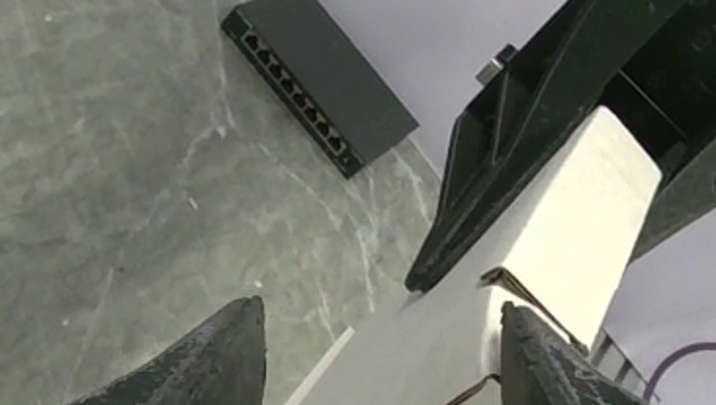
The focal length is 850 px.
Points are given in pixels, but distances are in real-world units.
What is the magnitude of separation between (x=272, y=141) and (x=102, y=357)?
236 millimetres

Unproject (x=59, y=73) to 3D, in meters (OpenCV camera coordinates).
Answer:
(-0.188, -0.081, 0.550)

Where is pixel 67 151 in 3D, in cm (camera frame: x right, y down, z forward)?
(-17.3, -3.0, 52.1)

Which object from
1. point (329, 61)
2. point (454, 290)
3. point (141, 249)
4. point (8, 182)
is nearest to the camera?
point (454, 290)

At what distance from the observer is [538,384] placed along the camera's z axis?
101 millimetres

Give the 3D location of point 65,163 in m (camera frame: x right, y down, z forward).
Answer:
(-0.173, -0.023, 0.515)

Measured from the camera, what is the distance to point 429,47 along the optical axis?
792 millimetres

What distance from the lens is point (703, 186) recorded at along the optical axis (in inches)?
8.85

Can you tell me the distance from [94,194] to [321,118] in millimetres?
209

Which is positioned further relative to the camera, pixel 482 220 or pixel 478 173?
pixel 478 173

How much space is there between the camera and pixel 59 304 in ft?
1.517

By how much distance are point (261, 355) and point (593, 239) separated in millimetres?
81

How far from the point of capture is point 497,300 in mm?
161

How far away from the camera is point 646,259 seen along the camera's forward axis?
751 mm

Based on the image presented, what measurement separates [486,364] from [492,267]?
0.070 ft

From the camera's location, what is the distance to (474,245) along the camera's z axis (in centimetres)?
21.9

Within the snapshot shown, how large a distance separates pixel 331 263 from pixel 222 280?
0.098 meters

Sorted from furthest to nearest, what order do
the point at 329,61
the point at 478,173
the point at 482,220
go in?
the point at 329,61 > the point at 478,173 > the point at 482,220

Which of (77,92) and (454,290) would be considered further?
(77,92)

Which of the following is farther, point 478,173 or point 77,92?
point 77,92

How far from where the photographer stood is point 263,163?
62.7cm

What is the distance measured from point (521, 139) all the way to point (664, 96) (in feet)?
0.175

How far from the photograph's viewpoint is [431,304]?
209mm
